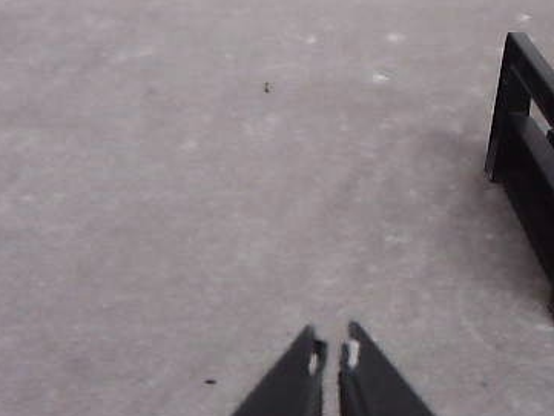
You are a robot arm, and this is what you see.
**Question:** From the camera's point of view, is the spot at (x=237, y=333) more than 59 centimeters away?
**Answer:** no

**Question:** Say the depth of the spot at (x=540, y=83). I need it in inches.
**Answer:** approx. 11.3 inches

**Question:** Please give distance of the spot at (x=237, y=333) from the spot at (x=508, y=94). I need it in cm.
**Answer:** approx. 17.5 centimeters

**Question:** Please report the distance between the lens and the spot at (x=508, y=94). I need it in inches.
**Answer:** approx. 13.1 inches

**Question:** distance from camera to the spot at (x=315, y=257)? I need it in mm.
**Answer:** approx. 318 millimeters

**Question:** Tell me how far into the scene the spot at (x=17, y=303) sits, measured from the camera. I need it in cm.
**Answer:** approx. 30.4 centimeters

